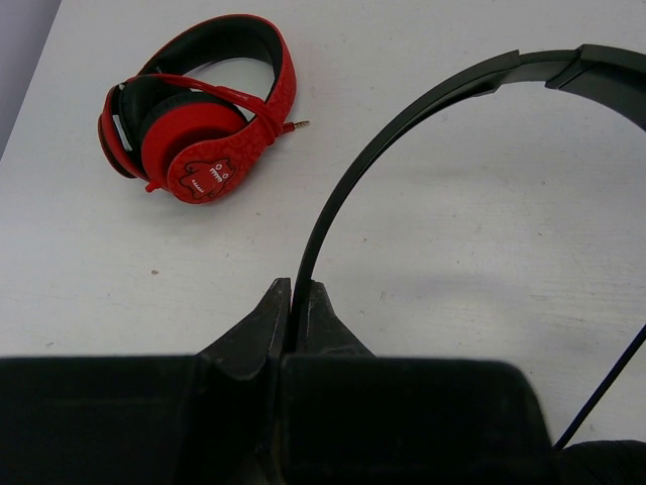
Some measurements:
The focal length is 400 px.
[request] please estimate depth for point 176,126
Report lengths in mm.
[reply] 282 millimetres
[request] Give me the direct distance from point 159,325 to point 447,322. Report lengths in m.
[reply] 0.230 metres
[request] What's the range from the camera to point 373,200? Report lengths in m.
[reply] 0.312 metres
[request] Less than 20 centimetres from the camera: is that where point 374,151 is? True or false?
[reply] true
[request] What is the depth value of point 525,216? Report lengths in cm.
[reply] 27.7 centimetres
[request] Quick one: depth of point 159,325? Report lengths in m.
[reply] 0.332 metres
